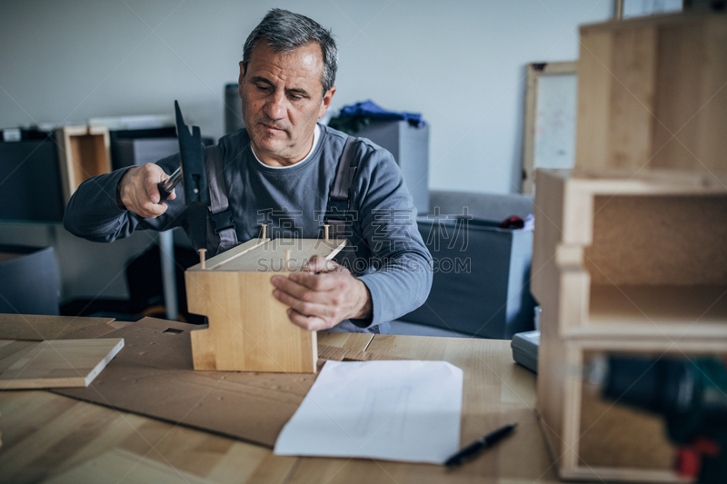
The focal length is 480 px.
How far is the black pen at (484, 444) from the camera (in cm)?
61.5
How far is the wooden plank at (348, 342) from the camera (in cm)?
97.1
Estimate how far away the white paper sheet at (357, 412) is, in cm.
68.7
